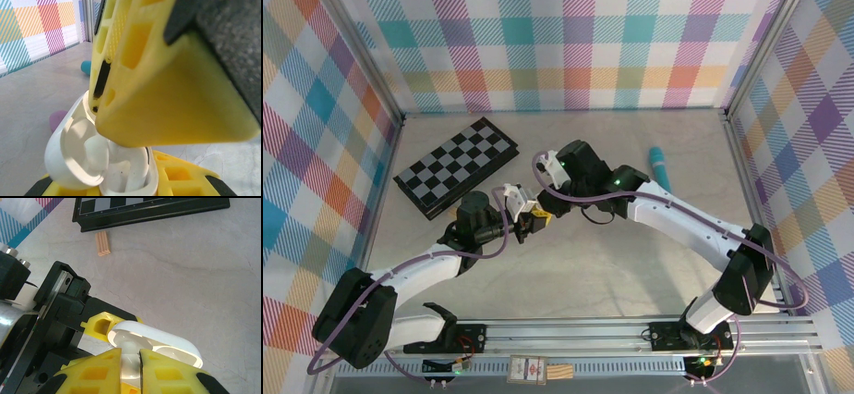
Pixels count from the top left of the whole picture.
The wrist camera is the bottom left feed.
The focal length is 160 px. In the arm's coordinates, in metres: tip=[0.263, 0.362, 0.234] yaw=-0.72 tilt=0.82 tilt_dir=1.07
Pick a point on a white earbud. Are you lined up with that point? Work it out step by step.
White earbud: at (130, 365)
Where the gripper would land if lowered straight down: (133, 356)
Offset right in the picture ≈ -0.002 m
Offset up in the picture ≈ -0.004 m
Picture right, in the arm's axes = (cos(yaw), sin(yaw)) = (cos(-0.72), sin(-0.72)) = (0.752, -0.659)
Picture up, in the arm's axes = (-sin(yaw), cos(yaw)) = (0.659, 0.752)
Move = offset right * picture right + offset up * picture up = -0.002 * (0.752, -0.659) + (-0.004) * (0.659, 0.752) = (-0.004, -0.002) m
New position = tip + move = (0.263, 0.362) + (-0.004, -0.002) = (0.259, 0.360) m
Length of the move = sqrt((-0.004)^2 + (-0.002)^2) = 0.004 m
Lined up (within 0.02 m)? 0.004 < 0.02, so yes
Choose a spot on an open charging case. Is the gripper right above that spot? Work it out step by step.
Open charging case: at (171, 344)
Where the gripper would land if lowered straight down: (133, 356)
Offset right in the picture ≈ 0.023 m
Offset up in the picture ≈ 0.007 m
Picture right, in the arm's axes = (cos(yaw), sin(yaw)) = (cos(-0.72), sin(-0.72)) = (0.752, -0.659)
Picture up, in the arm's axes = (-sin(yaw), cos(yaw)) = (0.659, 0.752)
Move = offset right * picture right + offset up * picture up = 0.023 * (0.752, -0.659) + 0.007 * (0.659, 0.752) = (0.022, -0.010) m
New position = tip + move = (0.263, 0.362) + (0.022, -0.010) = (0.285, 0.352) m
Length of the move = sqrt(0.022^2 + (-0.010)^2) = 0.024 m
Lined up (within 0.02 m)? 0.024 >= 0.02, so no
